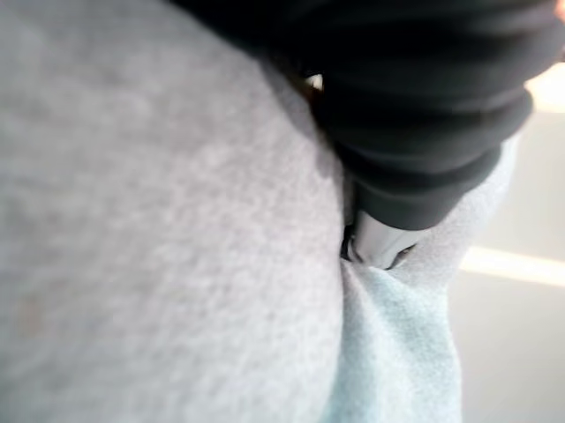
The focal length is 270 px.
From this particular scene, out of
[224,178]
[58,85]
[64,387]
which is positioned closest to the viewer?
[58,85]

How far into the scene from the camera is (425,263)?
10.9 cm

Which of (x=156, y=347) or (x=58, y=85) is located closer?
(x=58, y=85)

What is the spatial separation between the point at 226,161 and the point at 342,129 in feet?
0.099

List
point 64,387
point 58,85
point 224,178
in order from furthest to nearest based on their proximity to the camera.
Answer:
point 224,178 > point 64,387 > point 58,85

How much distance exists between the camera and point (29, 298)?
63 millimetres

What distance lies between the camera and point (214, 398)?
82 mm

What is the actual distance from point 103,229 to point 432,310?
113mm

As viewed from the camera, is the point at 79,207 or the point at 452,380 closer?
the point at 79,207

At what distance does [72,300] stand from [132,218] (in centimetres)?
2.4

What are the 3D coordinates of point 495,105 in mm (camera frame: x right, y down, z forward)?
(44, -24, 58)

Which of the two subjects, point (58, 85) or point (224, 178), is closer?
point (58, 85)

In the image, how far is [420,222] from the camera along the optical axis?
0.264 feet

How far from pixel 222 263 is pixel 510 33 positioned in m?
0.086

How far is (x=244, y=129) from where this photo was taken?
0.062 metres

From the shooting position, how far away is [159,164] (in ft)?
0.216

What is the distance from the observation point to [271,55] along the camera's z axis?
6.3 cm

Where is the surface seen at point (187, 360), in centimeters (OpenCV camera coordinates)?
(-3.0, 4.2, 7.9)

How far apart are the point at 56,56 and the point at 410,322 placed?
11.9 cm

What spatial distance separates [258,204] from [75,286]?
2.20 inches

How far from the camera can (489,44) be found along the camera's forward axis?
4.6cm

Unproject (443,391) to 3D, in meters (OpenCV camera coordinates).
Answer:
(0.058, 0.065, 0.100)

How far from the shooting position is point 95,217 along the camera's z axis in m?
0.070
